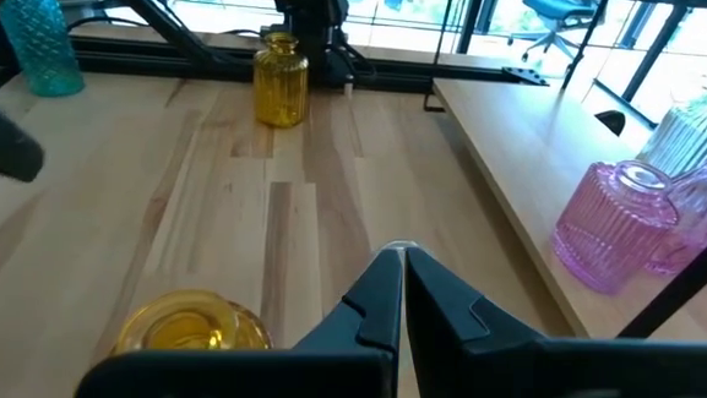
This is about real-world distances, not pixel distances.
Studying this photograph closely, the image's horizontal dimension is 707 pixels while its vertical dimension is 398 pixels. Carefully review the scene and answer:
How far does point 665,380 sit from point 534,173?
38.1cm

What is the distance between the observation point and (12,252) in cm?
29.7

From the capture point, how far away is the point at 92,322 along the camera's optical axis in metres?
0.26

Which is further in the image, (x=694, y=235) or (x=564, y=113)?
(x=564, y=113)

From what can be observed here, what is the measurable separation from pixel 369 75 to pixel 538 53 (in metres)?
3.41

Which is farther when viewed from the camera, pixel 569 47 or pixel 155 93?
pixel 569 47

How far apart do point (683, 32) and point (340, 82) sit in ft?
13.21

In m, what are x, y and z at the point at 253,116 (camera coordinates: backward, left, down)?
(-0.486, 0.122, -0.100)

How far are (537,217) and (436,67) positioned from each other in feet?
1.23

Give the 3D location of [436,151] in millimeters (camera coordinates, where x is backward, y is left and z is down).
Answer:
(-476, -100, -58)

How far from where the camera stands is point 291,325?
0.28 m

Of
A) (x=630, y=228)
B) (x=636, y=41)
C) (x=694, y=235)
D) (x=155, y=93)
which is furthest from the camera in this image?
(x=636, y=41)

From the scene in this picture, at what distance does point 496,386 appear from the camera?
0.149 ft

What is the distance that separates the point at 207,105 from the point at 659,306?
47.8 cm

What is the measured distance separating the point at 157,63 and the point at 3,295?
35.8 cm

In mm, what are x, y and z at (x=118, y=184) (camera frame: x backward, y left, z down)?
(-367, 215, -14)

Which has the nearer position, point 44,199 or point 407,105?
point 44,199

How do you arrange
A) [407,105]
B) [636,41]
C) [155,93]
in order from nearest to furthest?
[155,93] < [407,105] < [636,41]

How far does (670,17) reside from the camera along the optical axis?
100.66 inches

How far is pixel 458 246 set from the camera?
357mm

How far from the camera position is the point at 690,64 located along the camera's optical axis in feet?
10.75

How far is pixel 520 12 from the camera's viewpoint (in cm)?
335.4

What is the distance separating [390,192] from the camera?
0.41 m
